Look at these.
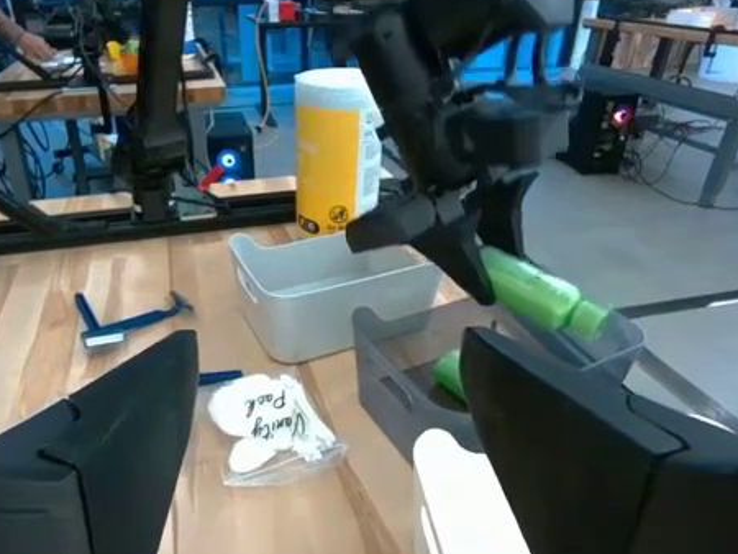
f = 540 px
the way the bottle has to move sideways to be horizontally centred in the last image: left.
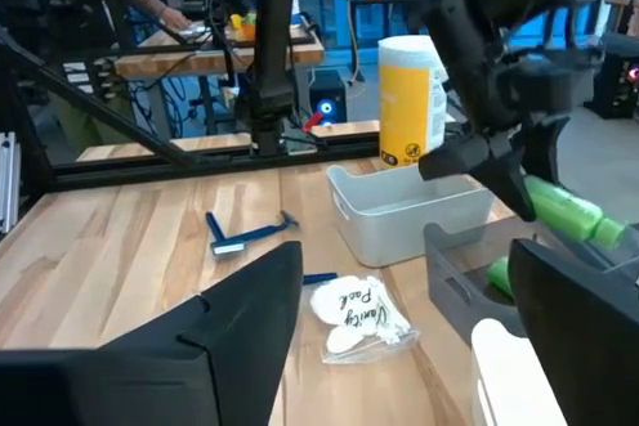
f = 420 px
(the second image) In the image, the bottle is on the right.
